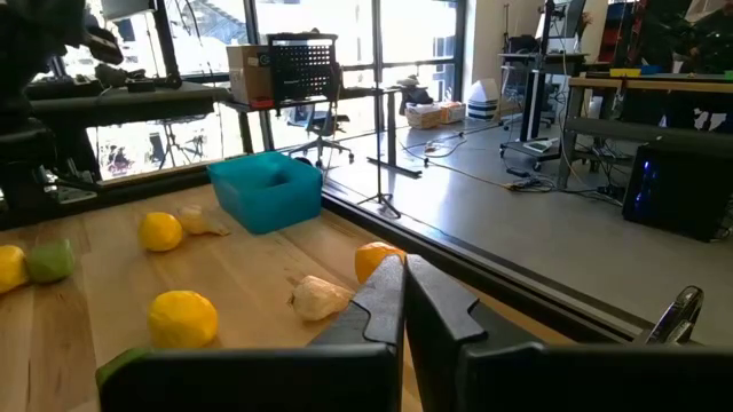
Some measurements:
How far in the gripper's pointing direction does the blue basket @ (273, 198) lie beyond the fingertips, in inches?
14.5 inches.
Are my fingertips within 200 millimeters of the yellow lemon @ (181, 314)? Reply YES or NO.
NO.
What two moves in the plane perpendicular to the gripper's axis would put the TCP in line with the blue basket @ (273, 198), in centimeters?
14.5 centimeters left, 10.8 centimeters down.
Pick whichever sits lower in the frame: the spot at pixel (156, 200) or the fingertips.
The fingertips.
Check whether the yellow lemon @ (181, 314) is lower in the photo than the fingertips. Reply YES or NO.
YES.
